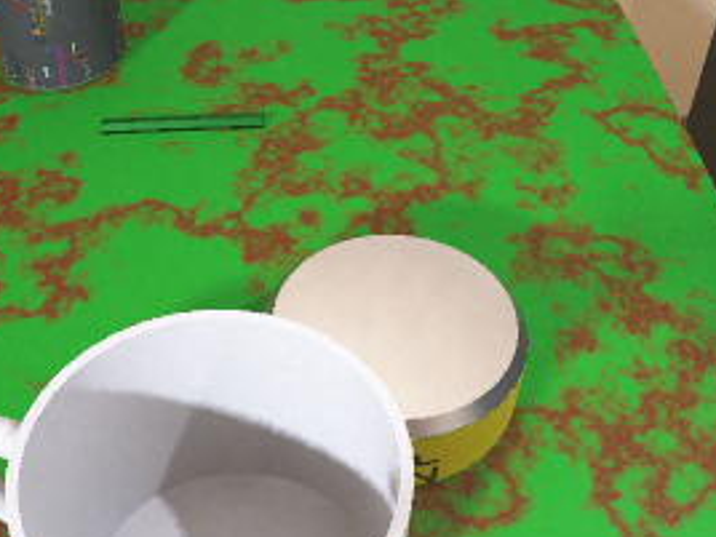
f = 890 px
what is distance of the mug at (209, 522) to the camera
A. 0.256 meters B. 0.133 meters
A. 0.256 meters
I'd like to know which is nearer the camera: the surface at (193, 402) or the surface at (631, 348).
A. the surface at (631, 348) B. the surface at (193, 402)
B. the surface at (193, 402)
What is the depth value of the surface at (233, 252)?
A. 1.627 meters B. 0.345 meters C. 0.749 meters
B. 0.345 meters
